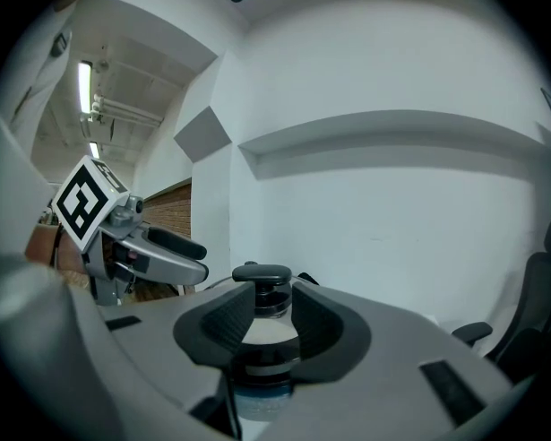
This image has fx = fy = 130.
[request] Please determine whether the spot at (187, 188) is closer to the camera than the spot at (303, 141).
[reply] no
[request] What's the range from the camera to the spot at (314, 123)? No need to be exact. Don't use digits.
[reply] forty-three centimetres
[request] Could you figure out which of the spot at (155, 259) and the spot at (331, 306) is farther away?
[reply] the spot at (155, 259)
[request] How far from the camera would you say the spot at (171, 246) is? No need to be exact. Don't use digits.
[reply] eighteen centimetres
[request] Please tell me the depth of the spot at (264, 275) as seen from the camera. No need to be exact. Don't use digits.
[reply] twenty centimetres
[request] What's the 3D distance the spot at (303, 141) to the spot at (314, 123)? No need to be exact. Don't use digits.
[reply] fifteen centimetres
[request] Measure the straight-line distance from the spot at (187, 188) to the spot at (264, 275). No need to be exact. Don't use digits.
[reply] one hundred thirty-seven centimetres
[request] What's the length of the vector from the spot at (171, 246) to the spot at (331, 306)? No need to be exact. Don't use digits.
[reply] twenty-two centimetres
